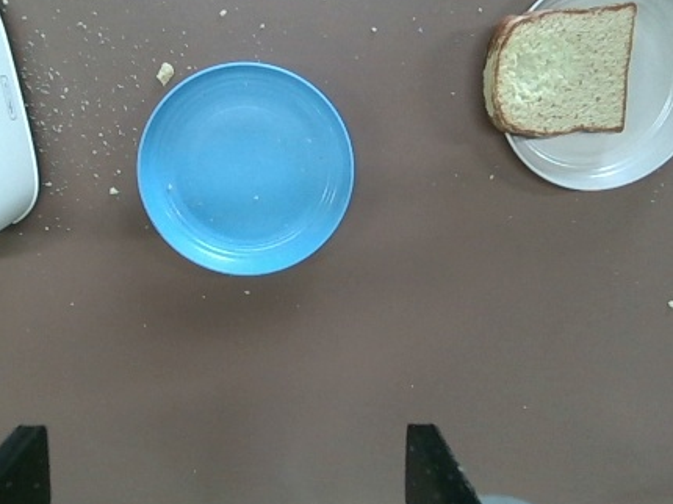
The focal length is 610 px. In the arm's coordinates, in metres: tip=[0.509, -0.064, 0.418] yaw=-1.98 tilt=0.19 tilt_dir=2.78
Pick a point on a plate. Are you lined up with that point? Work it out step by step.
Plate: pixel (243, 151)
Spot straight below the gripper: (252, 153)
Error right in the image ~ -0.009 m
Error up in the image ~ 0.003 m
Image right, in the arm's axes = (cos(yaw), sin(yaw)) = (cos(-1.98), sin(-1.98)) = (-0.398, -0.917)
Image up, in the arm's axes = (-sin(yaw), cos(yaw)) = (0.917, -0.398)
Move = error right * image right + error up * image up = -0.009 * (-0.398, -0.917) + 0.003 * (0.917, -0.398) = (0.006, 0.007) m
Goal = tip + move = (0.509, -0.064) + (0.006, 0.007) = (0.515, -0.057) m
Distance to move = sqrt(0.006**2 + 0.007**2) = 0.009 m
Lined up (within 0.02 m)? 0.009 < 0.02, so yes
